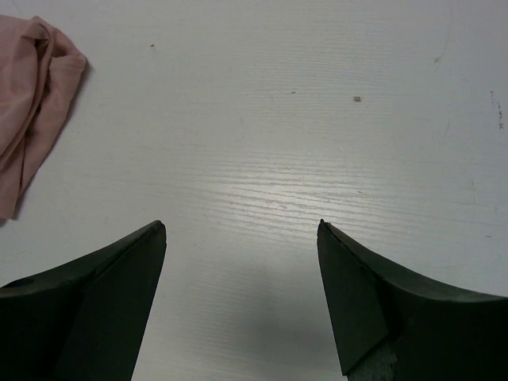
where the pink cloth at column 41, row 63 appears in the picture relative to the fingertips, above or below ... above
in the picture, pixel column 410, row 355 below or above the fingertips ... below
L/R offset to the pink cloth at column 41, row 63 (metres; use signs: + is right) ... -0.202
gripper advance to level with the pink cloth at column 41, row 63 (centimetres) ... 20.5
